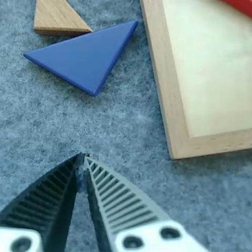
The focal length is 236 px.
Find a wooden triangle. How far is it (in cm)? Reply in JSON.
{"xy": [56, 16], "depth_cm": 13.2}
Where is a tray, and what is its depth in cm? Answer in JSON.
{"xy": [172, 105], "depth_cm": 12.3}
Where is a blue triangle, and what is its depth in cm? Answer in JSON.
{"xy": [85, 58], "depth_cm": 12.7}
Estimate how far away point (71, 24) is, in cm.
13.1
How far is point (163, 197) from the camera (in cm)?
12.7
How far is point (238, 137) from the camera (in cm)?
11.8
